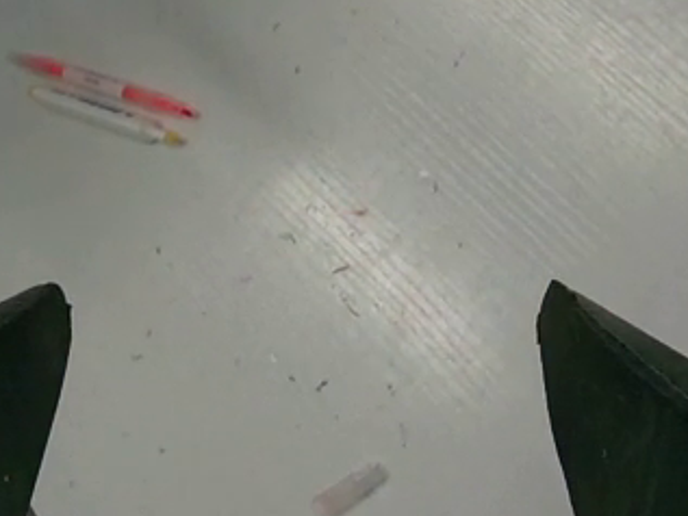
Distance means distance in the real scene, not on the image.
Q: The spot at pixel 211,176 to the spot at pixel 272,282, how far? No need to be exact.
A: About 6 centimeters, straight-line.
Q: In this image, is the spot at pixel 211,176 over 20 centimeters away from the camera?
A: Yep.
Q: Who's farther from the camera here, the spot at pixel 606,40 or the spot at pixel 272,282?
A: The farther one is the spot at pixel 272,282.
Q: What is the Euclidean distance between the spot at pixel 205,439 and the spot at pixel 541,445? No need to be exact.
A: roughly 16 centimeters
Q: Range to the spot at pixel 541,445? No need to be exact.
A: 34 centimeters from the camera.
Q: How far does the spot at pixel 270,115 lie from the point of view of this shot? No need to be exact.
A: About 41 centimeters.
